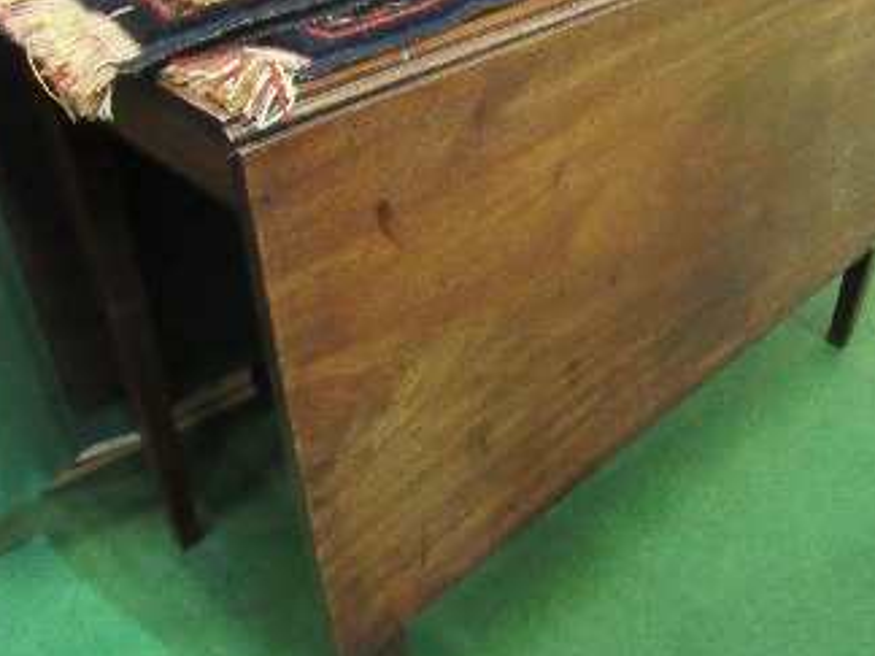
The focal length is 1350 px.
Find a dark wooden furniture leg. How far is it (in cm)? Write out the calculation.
Location: (128, 314)
Edges: (58, 120), (187, 546)
Size in the image = √((187 − 58)² + (546 − 120)²) = 445 px
Physical size ≈ 54.4 cm
Distance from the camera = focal length × physical size ÷ size in the image = 1350 × 54.4 ÷ 445 = 165.0 cm
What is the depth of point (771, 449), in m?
2.13
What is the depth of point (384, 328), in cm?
127.5
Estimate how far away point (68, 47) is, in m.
1.19
